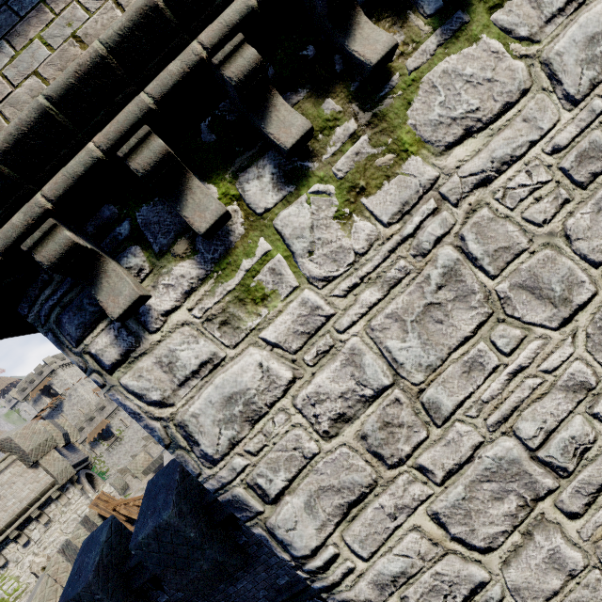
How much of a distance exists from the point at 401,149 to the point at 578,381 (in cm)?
276

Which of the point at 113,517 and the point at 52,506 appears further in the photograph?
the point at 52,506

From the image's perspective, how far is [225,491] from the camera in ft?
9.21

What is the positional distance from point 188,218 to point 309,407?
1.97 m

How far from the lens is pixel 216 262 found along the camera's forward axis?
267 centimetres

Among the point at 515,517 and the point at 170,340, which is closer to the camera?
the point at 170,340

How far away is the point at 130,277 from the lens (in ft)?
8.48

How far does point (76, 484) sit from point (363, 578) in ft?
65.3

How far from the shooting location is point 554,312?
283 centimetres

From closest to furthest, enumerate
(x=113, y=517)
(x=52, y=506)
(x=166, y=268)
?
(x=166, y=268), (x=113, y=517), (x=52, y=506)

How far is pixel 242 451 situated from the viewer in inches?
108

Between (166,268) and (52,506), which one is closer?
(166,268)

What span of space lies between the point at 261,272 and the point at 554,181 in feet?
9.33

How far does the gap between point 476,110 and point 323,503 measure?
3.87m

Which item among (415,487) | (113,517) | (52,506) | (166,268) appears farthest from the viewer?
(52,506)

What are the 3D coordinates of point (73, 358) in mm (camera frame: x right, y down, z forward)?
(-2068, 527, 2740)

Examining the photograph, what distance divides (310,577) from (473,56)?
508 centimetres

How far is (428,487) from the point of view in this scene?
9.29 feet

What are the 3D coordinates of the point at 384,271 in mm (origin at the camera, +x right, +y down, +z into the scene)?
(759, -270, 2746)

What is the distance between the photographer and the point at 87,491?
55.1ft

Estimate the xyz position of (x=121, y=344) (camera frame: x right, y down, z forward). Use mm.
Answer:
(-1582, 386, 2658)

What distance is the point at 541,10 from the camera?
274 centimetres

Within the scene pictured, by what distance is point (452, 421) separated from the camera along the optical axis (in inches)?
111
